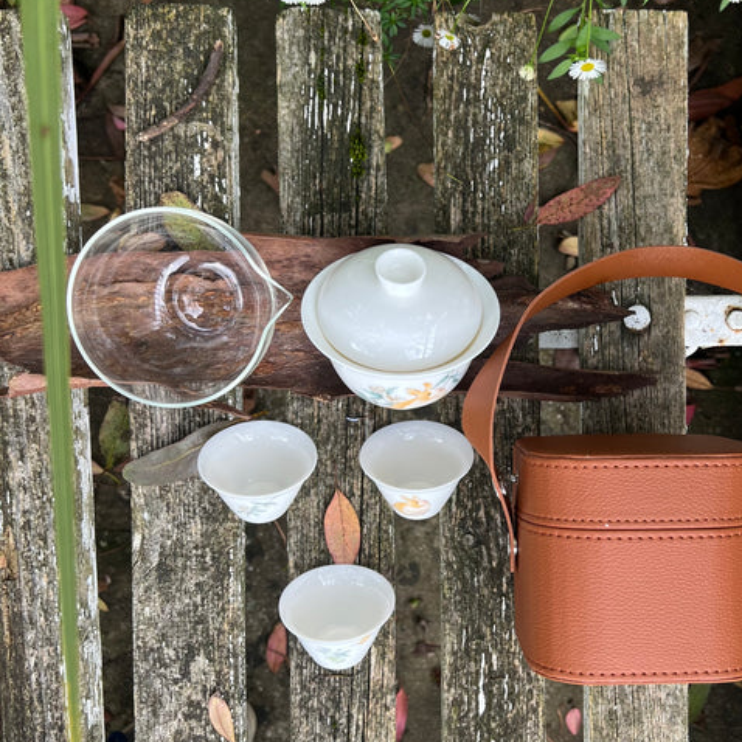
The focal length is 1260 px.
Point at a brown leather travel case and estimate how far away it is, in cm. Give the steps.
Location: (643, 517)
Endpoints: (624, 682), (674, 247)
Size in pixels = √((674 − 624)² + (682 − 247)²) = 438 px
Real size ≈ 22.4 cm
Depth = focal length × real size ÷ size in pixels = 1260 × 22.4 ÷ 438 = 64.4 cm
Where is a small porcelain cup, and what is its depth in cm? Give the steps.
Location: (258, 468)
Endpoints: (199, 474), (315, 458)
Size in pixels = √((315 − 199)² + (474 − 458)²) = 117 px
Real size ≈ 6.6 cm
Depth = focal length × real size ÷ size in pixels = 1260 × 6.6 ÷ 117 = 71.1 cm
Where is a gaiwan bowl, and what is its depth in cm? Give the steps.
Location: (401, 322)
Endpoints: (301, 318), (497, 326)
Size in pixels = √((497 − 301)² + (326 − 318)²) = 196 px
Real size ≈ 9.7 cm
Depth = focal length × real size ÷ size in pixels = 1260 × 9.7 ÷ 196 = 62.4 cm
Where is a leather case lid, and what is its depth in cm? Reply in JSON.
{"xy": [638, 480], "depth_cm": 63.5}
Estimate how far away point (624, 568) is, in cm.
64.1
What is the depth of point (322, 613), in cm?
72.4
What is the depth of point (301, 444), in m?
0.713
